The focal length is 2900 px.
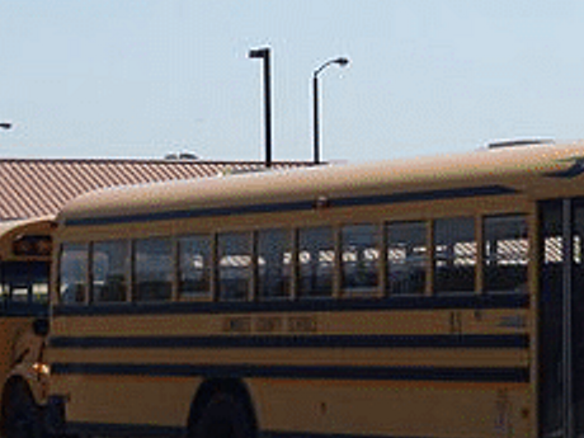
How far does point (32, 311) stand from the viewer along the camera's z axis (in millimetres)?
30369

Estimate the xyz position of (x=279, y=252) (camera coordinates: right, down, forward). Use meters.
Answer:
(-0.10, 0.27, 23.48)

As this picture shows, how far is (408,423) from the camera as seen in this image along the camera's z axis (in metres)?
21.7

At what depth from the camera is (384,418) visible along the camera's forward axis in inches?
868

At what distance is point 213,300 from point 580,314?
524 cm

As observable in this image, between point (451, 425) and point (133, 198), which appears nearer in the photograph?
point (451, 425)

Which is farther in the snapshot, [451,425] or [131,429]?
[131,429]

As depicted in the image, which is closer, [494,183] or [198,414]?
[494,183]

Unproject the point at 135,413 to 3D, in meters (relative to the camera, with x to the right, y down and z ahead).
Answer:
(-1.38, 1.71, 25.62)

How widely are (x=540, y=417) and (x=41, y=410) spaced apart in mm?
10136

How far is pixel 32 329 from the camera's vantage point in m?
30.0

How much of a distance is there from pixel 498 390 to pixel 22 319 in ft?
34.8

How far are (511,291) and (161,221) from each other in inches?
219

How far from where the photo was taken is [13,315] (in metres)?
30.4

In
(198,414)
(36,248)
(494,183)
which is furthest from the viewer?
(36,248)

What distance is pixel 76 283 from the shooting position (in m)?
26.9

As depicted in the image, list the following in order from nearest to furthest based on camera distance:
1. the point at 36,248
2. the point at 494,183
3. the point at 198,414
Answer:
the point at 494,183
the point at 198,414
the point at 36,248

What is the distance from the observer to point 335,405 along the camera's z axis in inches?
890

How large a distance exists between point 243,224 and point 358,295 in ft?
6.40

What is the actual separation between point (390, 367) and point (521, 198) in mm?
2097

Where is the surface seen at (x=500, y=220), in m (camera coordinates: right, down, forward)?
(1.49, 0.01, 20.68)

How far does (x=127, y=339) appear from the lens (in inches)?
1015

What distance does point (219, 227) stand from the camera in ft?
80.1
